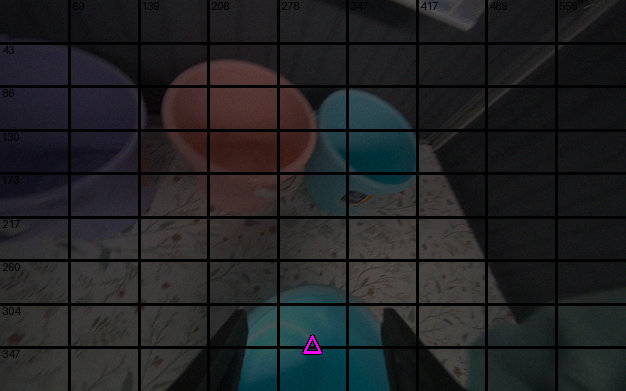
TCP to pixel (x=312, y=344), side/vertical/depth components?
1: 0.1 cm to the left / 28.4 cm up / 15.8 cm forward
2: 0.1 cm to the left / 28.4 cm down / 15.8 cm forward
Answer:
2
